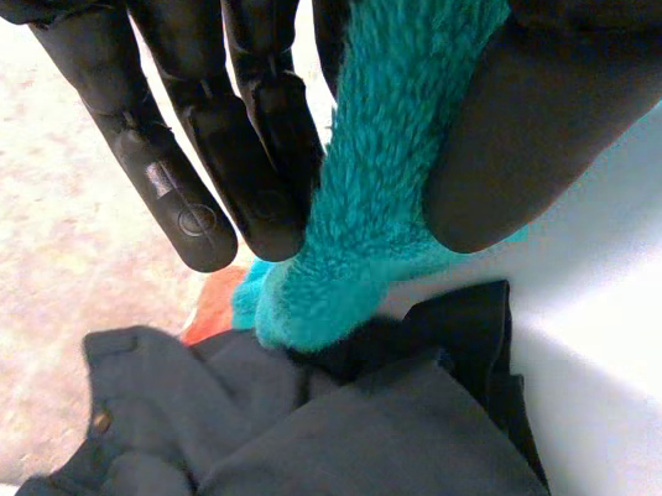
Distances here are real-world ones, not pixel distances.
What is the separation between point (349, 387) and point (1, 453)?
0.50 m

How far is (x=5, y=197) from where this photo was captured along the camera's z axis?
481 millimetres

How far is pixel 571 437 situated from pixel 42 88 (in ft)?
1.75

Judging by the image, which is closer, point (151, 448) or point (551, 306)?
point (551, 306)

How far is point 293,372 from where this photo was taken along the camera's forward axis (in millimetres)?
294

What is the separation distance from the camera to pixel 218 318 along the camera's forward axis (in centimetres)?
43.4

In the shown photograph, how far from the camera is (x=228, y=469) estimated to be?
0.25m

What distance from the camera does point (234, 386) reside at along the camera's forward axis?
0.31m

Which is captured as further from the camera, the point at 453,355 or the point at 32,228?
the point at 32,228

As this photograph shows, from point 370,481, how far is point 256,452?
59 millimetres

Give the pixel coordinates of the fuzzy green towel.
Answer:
(368, 199)

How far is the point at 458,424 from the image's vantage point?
19.7cm

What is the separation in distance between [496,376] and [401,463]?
0.217ft

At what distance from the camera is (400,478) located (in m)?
0.20

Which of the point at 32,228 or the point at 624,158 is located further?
the point at 32,228

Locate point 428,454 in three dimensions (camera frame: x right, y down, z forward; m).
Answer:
(0.041, 0.087, 0.200)

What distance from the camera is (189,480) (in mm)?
277

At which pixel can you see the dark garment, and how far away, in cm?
(331, 471), 21.4 cm

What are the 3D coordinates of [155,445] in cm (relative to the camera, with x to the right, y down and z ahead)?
(-12.3, 13.9, 33.5)
